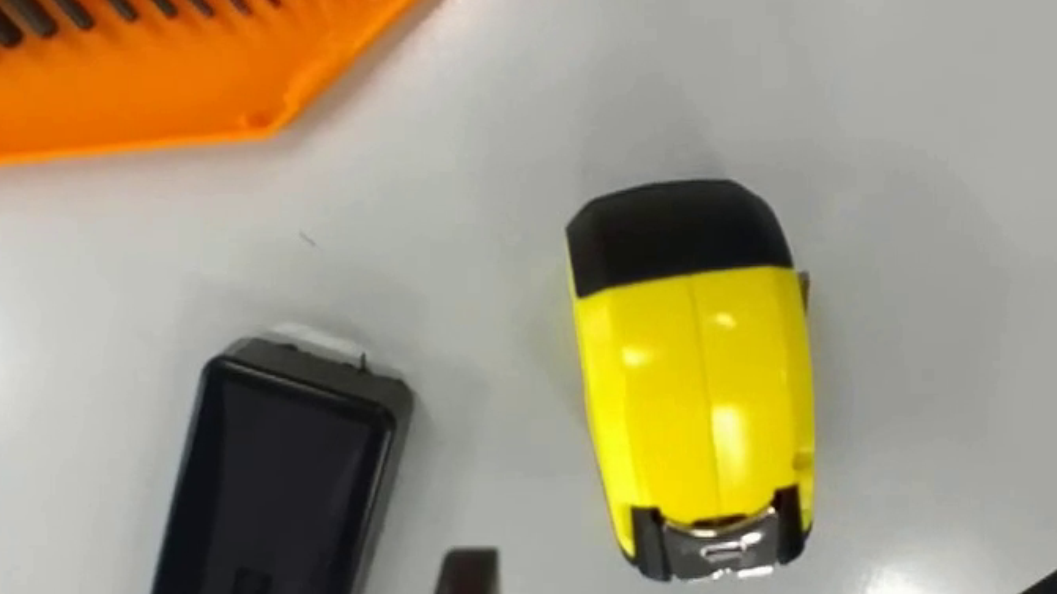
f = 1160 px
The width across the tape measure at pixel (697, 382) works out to 0.046 m.
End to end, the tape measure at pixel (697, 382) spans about 0.085 m.
